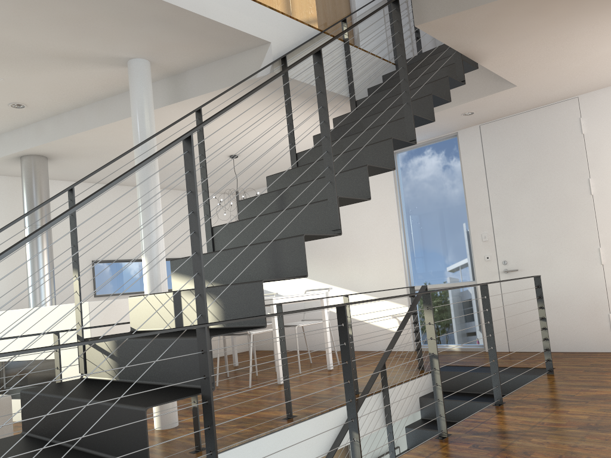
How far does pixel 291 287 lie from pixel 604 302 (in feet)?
11.9

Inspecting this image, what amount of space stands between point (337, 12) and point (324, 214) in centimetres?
256

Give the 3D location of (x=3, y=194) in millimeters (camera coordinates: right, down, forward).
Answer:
(-3001, -479, 5263)

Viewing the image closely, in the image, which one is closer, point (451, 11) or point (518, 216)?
point (451, 11)

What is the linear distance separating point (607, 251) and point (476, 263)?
115cm

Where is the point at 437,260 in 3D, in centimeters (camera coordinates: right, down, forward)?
(138, 19, 554)

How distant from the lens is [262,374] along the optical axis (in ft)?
16.7

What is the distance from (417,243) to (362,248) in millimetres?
680

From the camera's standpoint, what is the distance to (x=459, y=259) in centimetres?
537

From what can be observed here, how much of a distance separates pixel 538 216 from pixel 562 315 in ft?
2.94

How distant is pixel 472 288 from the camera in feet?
17.4

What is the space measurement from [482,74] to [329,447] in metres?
3.16

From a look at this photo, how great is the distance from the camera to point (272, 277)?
7.17 feet

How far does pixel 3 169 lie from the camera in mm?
5047

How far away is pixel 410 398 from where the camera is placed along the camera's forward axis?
413 centimetres

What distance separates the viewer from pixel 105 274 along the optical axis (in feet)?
19.8

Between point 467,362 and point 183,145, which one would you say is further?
point 467,362

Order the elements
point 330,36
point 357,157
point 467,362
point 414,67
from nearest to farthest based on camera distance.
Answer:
point 357,157
point 330,36
point 414,67
point 467,362

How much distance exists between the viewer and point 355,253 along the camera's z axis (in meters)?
6.16

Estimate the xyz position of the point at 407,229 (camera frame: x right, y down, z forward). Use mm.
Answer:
(1112, -142, 5779)

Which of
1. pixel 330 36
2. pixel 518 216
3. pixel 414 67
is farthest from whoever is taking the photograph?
pixel 518 216

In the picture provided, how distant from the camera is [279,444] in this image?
10.0 ft

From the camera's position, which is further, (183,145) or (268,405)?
(268,405)
